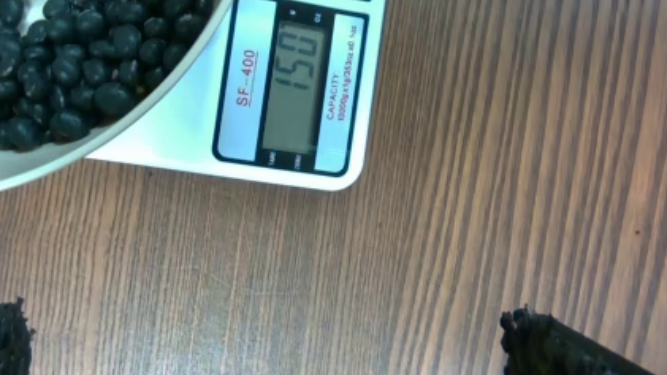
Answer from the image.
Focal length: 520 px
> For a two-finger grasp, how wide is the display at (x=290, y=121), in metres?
0.018 m
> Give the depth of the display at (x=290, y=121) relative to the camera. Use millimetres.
205 mm
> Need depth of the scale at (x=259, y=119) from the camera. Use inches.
8.0 in
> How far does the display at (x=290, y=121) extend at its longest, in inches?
2.0 in
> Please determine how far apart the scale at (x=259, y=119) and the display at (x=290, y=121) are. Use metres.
0.013 m
